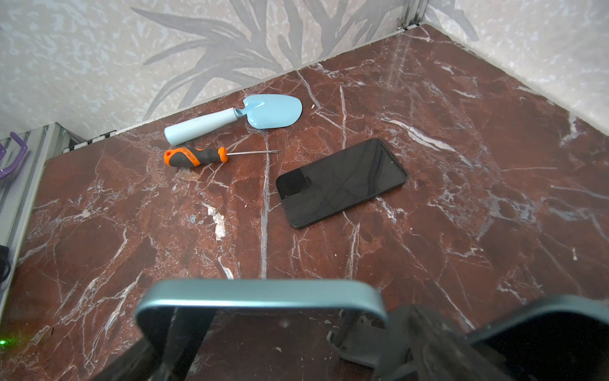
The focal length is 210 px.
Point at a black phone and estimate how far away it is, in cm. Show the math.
Position in the image: (341, 181)
Endpoints: (282, 205), (395, 157)
Apparent size = sqrt((395 - 282)^2 + (205 - 157)^2) = 123 px
Physical size ≈ 14.7 cm
Distance from the camera = focal length * physical size / apparent size = 210 * 14.7 / 123 = 25.1 cm
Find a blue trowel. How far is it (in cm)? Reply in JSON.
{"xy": [273, 110], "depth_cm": 31.6}
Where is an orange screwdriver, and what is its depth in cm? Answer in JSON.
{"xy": [194, 156], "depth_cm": 27.9}
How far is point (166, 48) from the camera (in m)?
0.36
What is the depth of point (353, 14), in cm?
43.3
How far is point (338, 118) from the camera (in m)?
0.32
